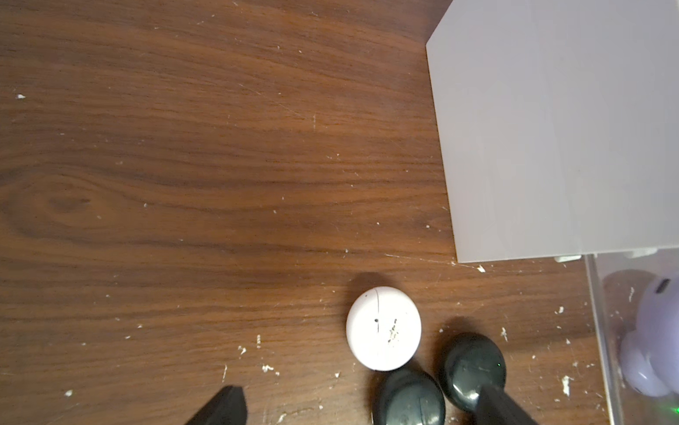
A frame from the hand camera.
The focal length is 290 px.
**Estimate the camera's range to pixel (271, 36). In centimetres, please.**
21.7 centimetres

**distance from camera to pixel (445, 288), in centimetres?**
21.3 centimetres

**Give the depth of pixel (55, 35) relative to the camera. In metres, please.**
0.191 metres

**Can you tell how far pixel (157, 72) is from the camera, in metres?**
0.199 metres

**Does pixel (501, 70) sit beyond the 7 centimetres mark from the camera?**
yes

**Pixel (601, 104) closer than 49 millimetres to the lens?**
no

